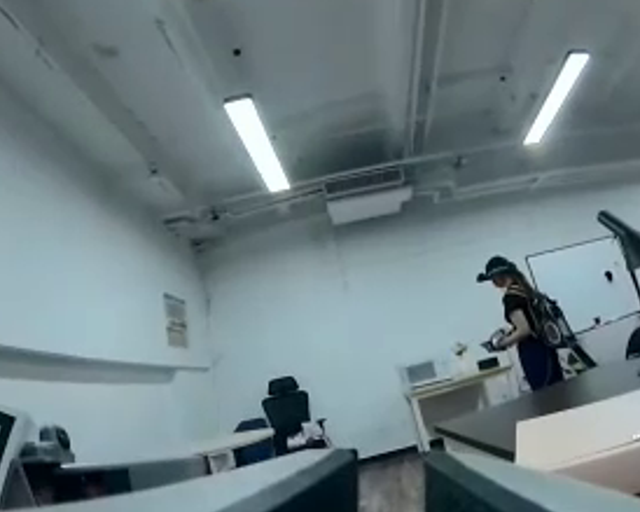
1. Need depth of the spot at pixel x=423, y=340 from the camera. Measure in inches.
156.0
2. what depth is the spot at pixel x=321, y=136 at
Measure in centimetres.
387.8
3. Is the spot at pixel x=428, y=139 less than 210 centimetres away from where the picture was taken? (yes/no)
no
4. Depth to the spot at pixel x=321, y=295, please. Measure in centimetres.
439.5
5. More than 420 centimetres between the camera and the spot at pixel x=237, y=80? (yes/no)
no
